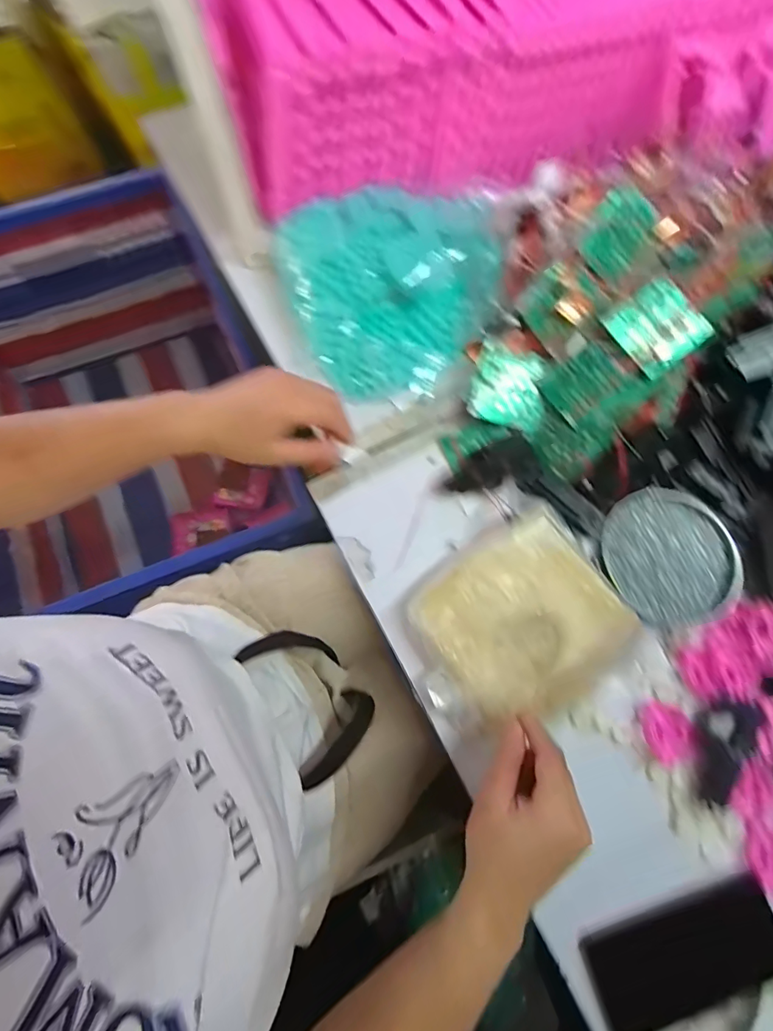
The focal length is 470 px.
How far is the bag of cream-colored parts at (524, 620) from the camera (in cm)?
44.1
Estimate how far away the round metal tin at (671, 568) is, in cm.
47.5
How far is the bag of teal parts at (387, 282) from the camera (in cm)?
52.6
